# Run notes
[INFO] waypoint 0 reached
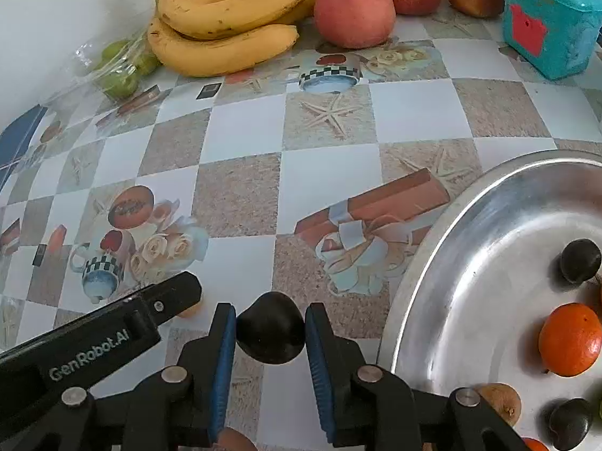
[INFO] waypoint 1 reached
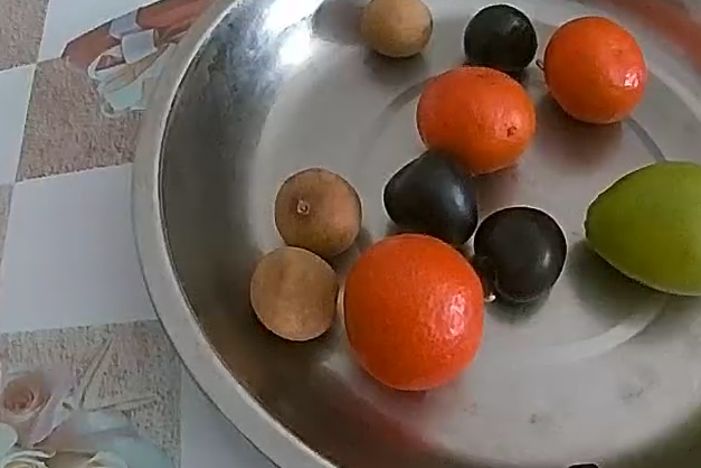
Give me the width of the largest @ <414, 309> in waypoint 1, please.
roughly 0.036 m
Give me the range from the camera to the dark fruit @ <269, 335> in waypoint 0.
Close to 0.118 m.
